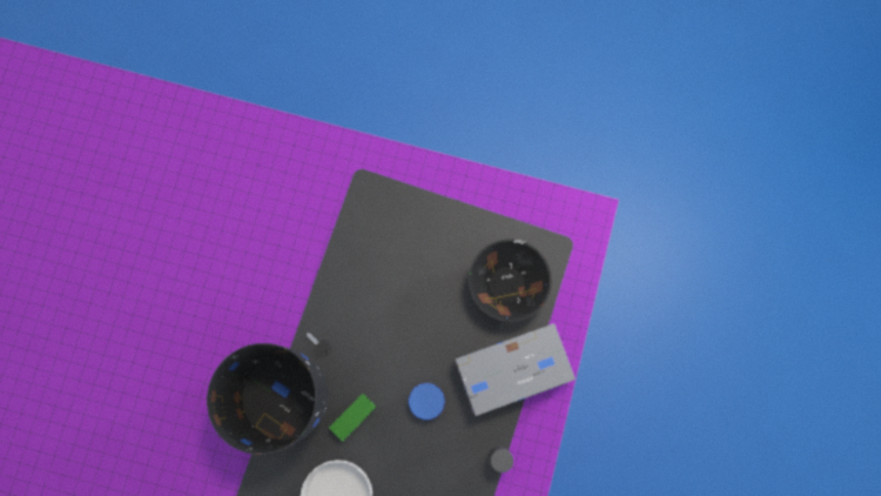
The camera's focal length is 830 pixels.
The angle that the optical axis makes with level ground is 81 deg.
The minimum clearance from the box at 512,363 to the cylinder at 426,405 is 3 centimetres.
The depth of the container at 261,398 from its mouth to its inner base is 15 centimetres.
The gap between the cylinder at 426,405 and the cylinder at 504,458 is 8 centimetres.
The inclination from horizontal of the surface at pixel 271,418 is 0 deg.
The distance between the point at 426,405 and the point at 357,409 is 9 centimetres.
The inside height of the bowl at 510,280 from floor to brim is 5 centimetres.
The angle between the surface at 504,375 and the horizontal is 0 deg.
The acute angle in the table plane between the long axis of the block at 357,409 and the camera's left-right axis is 46 deg.
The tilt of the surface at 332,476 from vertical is 90 deg.
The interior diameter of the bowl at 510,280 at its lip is 10 centimetres.
